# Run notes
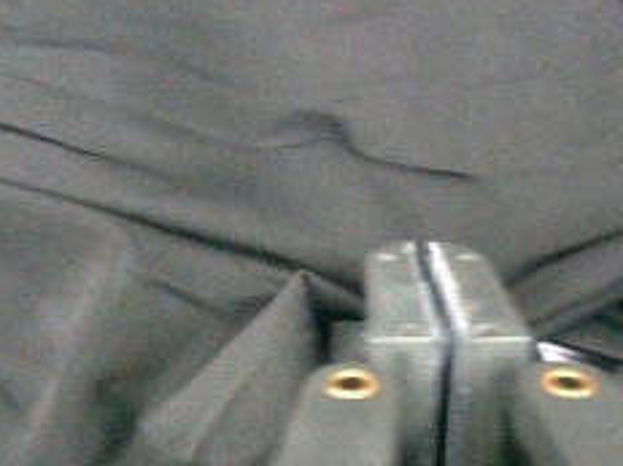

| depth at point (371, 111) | 20.0 centimetres. |
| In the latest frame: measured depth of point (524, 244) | 16.3 centimetres. |
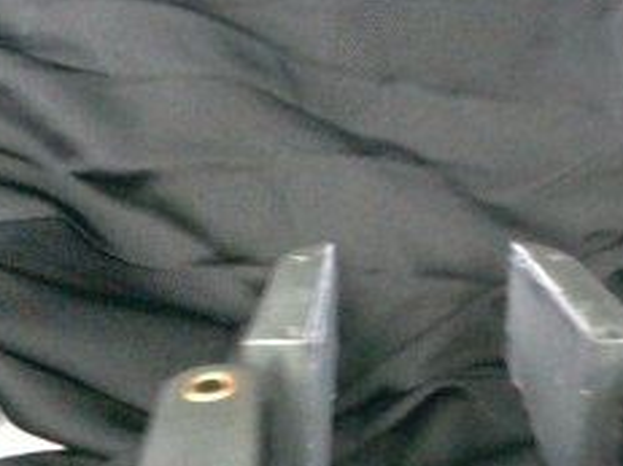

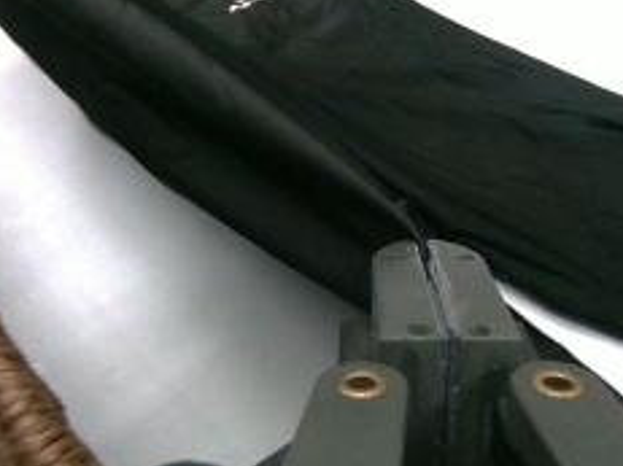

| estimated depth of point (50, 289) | 25.9 centimetres. |
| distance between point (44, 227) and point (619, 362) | 26.6 centimetres. |
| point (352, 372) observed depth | 7.4 centimetres. |
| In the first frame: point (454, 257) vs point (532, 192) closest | Point (454, 257). |
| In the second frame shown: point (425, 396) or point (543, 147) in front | Point (425, 396). |
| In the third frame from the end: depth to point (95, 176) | 19.6 centimetres. |
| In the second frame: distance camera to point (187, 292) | 11.8 centimetres. |
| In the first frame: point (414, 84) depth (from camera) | 20.7 centimetres. |
